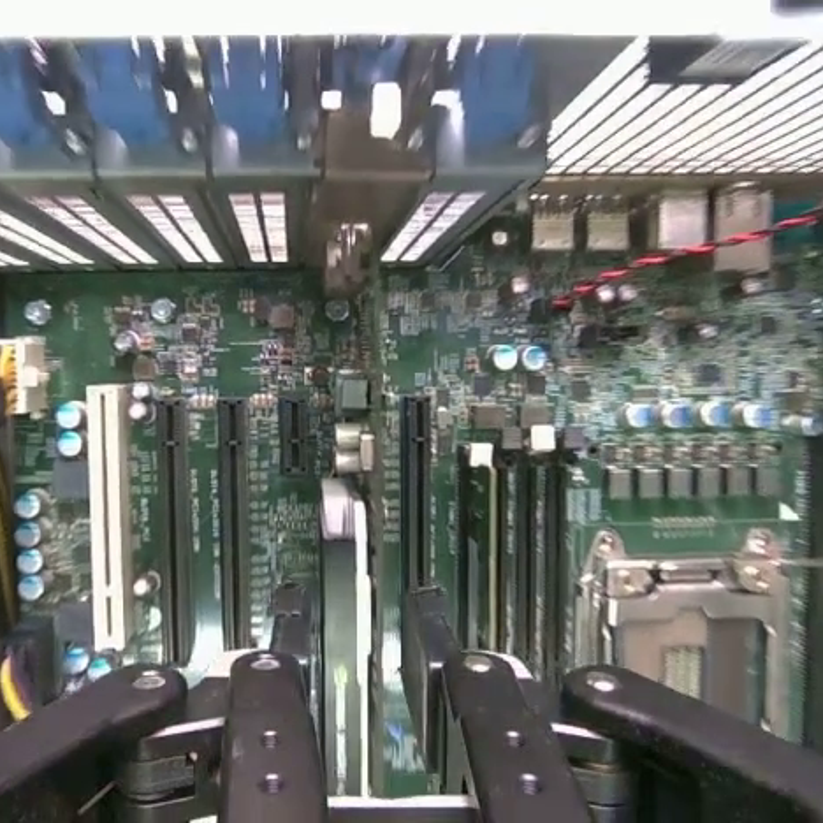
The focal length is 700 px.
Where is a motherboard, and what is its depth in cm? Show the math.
Location: (588, 466)
Edge pixels: (19, 562), (810, 454)
Apparent size = √((810 − 19)² + (562 − 454)²) = 798 px
Actual size ≈ 27.3 cm
Distance from the camera = focal length × actual size / apparent size = 700 × 27.3 / 798 = 23.9 cm
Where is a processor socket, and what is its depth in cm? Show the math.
Location: (700, 625)
Edge pixels: (575, 633), (788, 633)
Apparent size = 788 − 575 = 213 px
Actual size ≈ 7.7 cm
Distance from the camera = focal length × actual size / apparent size = 700 × 7.7 / 213 = 25.3 cm
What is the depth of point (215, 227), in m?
0.17
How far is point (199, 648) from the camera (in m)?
0.23
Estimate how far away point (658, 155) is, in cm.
18.0
